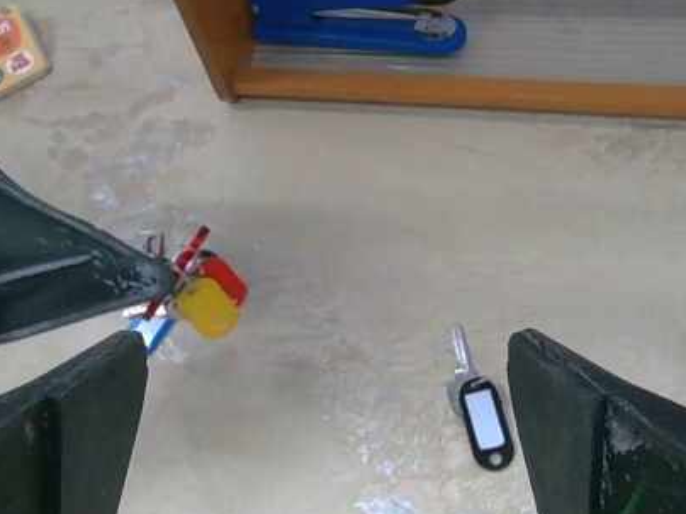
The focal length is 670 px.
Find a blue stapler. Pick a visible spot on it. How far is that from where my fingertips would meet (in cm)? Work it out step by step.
Where the fingertips would meet: at (325, 344), depth ~ 15.0 cm
Blue stapler: at (377, 5), depth ~ 44.3 cm
Forward = object depth - fingertip depth = 44.3 - 15.0 = 29.3 cm
Right of the fingertips ~ 3.3 cm
Down from the fingertips ~ -19.4 cm
Total distance = sqrt(forward**2 + right**2 + down**2) = sqrt(29.3**2 + 3.3**2 + (-19.4)**2) = 35.3 cm
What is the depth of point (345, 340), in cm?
39.1
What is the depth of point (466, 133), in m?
0.440
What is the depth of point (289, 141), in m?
0.458
